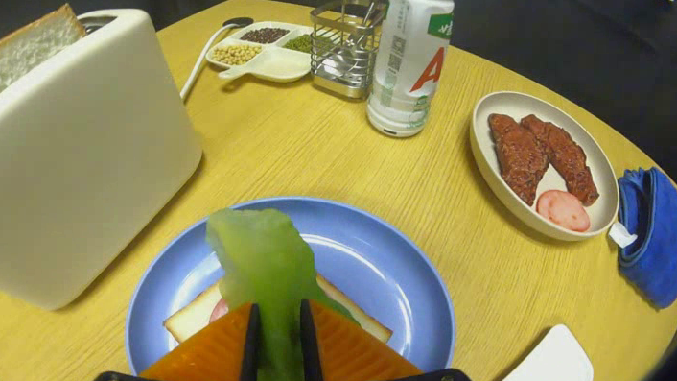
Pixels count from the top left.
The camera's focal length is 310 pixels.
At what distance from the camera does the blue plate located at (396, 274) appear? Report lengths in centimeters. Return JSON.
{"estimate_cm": 21.9}
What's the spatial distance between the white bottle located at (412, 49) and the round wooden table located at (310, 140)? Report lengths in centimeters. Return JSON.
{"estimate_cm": 14.6}
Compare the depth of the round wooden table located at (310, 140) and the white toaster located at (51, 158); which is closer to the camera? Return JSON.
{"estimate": "white toaster"}
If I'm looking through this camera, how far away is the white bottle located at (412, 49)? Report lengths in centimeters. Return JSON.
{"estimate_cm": 23.4}
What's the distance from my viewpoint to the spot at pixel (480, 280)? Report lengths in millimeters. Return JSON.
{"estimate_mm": 227}
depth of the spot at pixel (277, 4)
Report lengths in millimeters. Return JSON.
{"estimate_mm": 547}
